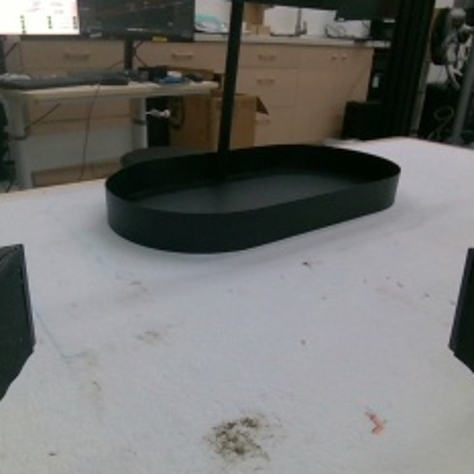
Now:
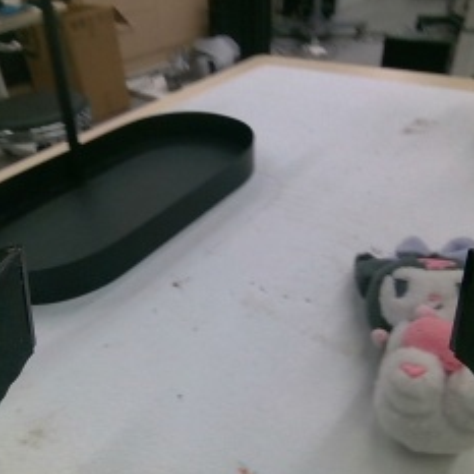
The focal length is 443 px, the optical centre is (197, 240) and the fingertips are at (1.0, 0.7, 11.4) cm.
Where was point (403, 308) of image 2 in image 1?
out of view
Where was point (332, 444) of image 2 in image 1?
out of view
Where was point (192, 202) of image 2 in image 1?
[331, 204]
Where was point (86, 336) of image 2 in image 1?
[210, 280]
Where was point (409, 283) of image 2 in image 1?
out of view
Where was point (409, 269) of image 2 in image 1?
out of view
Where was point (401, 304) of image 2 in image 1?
out of view
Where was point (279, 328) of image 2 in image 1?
[418, 316]
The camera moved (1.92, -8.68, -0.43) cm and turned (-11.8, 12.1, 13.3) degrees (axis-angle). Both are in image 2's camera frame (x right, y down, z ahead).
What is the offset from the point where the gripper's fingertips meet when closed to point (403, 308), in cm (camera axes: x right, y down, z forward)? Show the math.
In image 1: out of view, so can't triangulate
Estimated depth: about 21.4 cm
Right of the camera = (x - centre x) * depth / focal length = (403 - 197) * 21.4 / 443 = 10.0 cm
Down from the camera = (y - centre y) * depth / focal length = (308 - 240) * 21.4 / 443 = 3.3 cm
From the fingertips = (right, down, depth) - fingertips = (10.0, 3.3, 21.4) - (1.0, 0.7, 11.4) = (9.0, 2.6, 10.0) cm
Between the fingers? no
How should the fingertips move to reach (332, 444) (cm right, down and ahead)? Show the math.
In image 1: out of view, so can't triangulate
Estimated depth: about 20.7 cm
Right of the camera = (x - centre x) * depth / focal length = (332 - 197) * 20.7 / 443 = 6.3 cm
Down from the camera = (y - centre y) * depth / focal length = (444 - 240) * 20.7 / 443 = 9.5 cm
From the fingertips = (right, down, depth) - fingertips = (6.3, 9.5, 20.7) - (1.0, 0.7, 11.4) = (5.3, 8.8, 9.3) cm
Between the fingers? no
